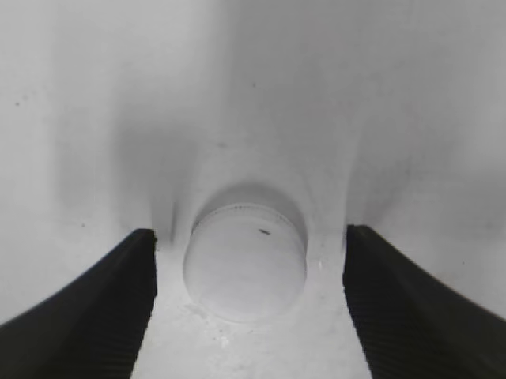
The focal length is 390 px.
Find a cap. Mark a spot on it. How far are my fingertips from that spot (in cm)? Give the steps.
Where the fingertips would meet: at (251, 256), depth ≈ 12.1 cm
Cap: at (246, 263), depth ≈ 12.4 cm
Ahead = object depth - fingertip depth = 12.4 - 12.1 = 0.3 cm
Right of the fingertips ≈ -0.2 cm
Down from the fingertips ≈ 0.3 cm
Total distance = √(ahead² + right² + down²) = √(0.3² + (-0.2)² + 0.3²) = 0.5 cm
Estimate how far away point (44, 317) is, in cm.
7.3
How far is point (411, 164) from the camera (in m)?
0.110
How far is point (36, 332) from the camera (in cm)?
6.8
